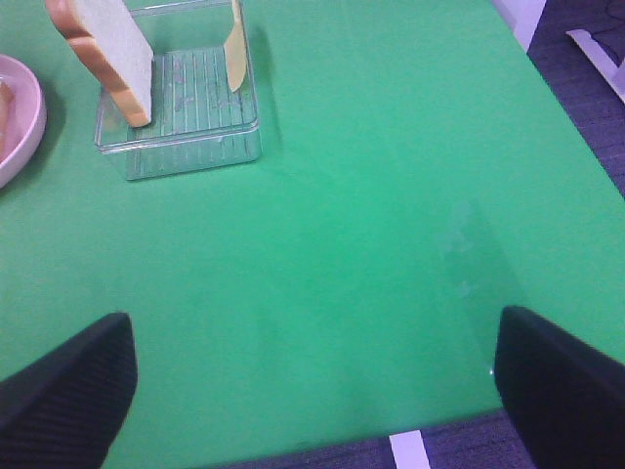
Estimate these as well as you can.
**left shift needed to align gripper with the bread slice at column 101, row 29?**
yes

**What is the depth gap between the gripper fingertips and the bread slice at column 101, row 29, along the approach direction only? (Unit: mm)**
325 mm

